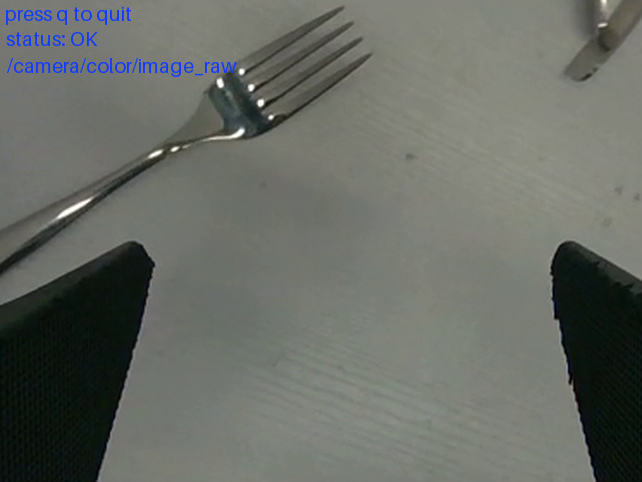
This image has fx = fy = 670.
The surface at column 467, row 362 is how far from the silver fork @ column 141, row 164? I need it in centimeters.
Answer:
14.3 cm
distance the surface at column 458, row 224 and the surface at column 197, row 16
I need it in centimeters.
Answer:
12.2 cm
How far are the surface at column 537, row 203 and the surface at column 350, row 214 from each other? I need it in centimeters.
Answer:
7.3 cm
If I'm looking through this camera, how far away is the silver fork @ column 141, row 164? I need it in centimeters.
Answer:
24.1 cm
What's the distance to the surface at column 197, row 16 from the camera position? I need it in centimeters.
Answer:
23.4 cm
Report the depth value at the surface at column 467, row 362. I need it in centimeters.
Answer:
26.3 cm
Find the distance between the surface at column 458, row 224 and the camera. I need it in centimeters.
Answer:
25.3 cm
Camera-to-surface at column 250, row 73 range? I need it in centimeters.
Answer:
23.8 cm
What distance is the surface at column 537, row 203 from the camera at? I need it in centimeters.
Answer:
25.4 cm
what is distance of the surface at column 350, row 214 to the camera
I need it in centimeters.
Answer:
25.0 cm
